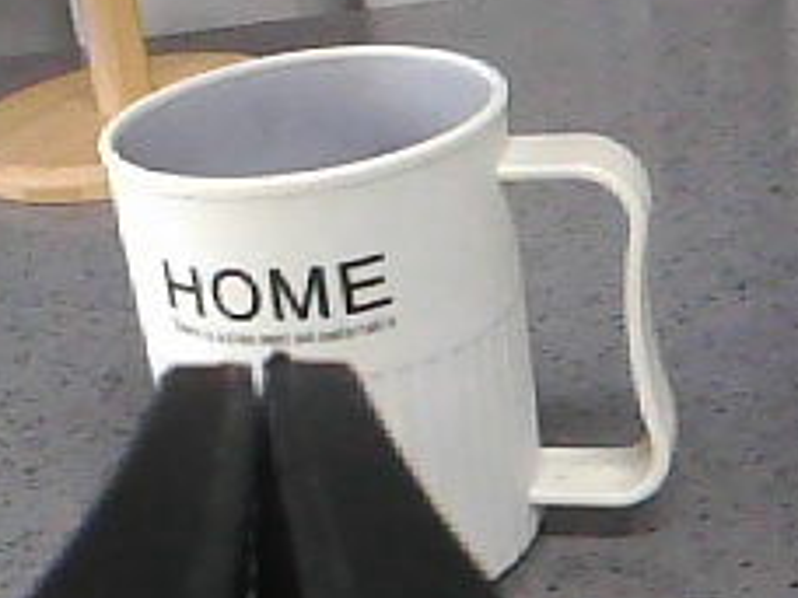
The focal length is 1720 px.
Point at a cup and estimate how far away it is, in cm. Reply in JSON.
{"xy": [313, 208], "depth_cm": 31.4}
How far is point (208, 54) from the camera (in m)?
0.714
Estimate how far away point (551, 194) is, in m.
0.541
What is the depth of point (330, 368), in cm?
11.2
